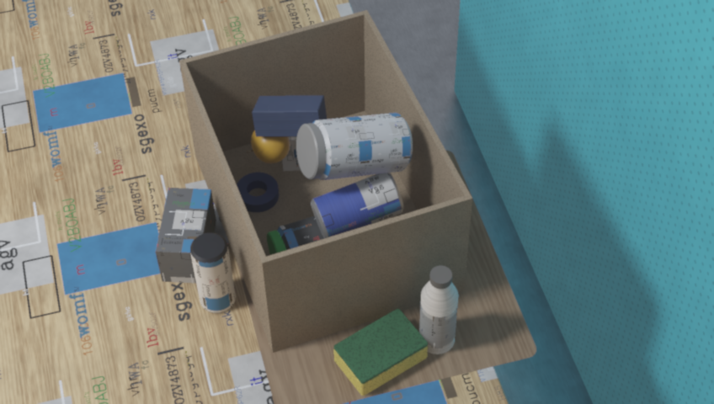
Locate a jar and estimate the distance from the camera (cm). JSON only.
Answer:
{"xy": [354, 146], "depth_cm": 176.4}

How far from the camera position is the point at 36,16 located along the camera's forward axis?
2.29m

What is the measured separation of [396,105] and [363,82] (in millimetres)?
161

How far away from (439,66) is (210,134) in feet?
4.84

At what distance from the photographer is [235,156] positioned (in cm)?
207.3

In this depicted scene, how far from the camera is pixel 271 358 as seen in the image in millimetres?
1836

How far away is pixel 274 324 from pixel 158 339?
18.9 centimetres

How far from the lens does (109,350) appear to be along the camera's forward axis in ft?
6.07

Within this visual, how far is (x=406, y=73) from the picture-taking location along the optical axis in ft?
10.48

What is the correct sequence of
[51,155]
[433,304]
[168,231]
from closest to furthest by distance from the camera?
[433,304], [168,231], [51,155]

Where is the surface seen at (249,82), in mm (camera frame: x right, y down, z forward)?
(-166, -186, 1983)

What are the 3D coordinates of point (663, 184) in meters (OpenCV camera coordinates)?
(0.479, -0.027, 2.003)

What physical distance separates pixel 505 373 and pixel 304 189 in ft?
2.71

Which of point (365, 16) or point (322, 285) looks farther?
point (365, 16)

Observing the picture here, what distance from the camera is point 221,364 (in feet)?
6.01

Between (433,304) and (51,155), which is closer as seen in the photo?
(433,304)

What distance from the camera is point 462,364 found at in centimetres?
182.6

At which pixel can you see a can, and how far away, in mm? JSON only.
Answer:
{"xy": [357, 204], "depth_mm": 1816}

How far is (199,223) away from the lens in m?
1.89
